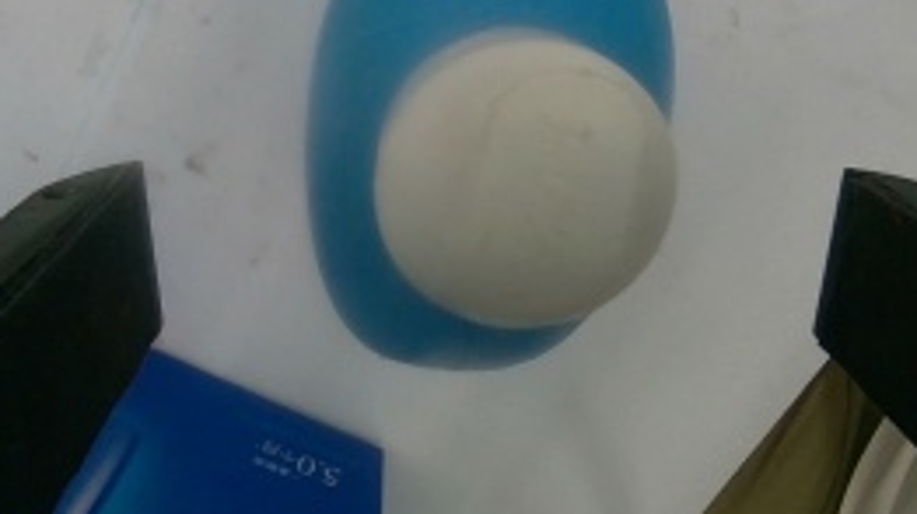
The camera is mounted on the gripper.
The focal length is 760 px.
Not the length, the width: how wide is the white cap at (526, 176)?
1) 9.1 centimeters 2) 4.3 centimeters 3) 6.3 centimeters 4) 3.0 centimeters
4) 3.0 centimeters
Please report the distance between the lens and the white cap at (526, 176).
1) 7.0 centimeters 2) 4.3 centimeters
1) 7.0 centimeters
